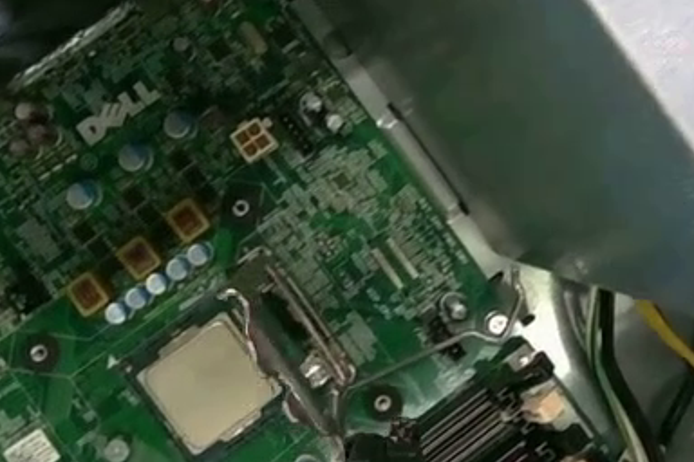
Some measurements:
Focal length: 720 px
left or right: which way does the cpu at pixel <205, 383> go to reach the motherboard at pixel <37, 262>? left
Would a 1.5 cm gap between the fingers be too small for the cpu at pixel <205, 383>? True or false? True.
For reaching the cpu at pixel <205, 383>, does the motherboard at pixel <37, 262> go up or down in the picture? down
